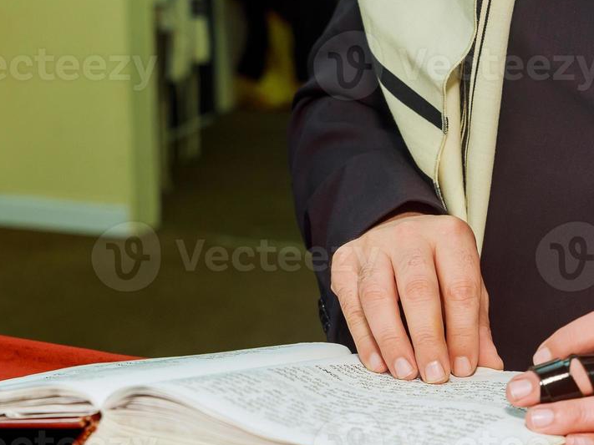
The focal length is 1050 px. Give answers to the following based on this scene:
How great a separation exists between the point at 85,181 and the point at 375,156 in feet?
11.8

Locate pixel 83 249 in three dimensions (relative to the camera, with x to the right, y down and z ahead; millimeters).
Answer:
(-833, 108, 4238)

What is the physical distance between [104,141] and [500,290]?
3561 mm

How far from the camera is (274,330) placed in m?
3.37

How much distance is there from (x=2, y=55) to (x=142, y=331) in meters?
1.63

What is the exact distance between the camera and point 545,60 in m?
0.86

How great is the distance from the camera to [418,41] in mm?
886

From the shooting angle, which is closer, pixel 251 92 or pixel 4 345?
pixel 4 345

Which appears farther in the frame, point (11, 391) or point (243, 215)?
point (243, 215)

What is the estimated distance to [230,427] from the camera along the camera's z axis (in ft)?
1.61

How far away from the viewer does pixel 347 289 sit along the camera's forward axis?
75cm

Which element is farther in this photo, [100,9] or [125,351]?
[100,9]

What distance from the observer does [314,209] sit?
922 mm

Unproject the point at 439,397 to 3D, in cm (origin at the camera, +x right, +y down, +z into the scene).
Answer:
(8, 10, 60)

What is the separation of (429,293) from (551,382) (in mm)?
177

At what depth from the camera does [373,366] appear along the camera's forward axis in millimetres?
688

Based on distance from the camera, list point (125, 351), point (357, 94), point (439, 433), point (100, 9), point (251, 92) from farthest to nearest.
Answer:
point (251, 92)
point (100, 9)
point (125, 351)
point (357, 94)
point (439, 433)

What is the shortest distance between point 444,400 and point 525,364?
0.29 m

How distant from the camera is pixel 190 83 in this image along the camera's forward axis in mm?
5650

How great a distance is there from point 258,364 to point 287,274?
11.2 ft

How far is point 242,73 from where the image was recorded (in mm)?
6924

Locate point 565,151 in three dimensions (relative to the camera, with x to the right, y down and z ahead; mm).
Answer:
(217, -58, 840)

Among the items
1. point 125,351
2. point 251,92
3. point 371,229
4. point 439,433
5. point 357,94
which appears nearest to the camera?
point 439,433
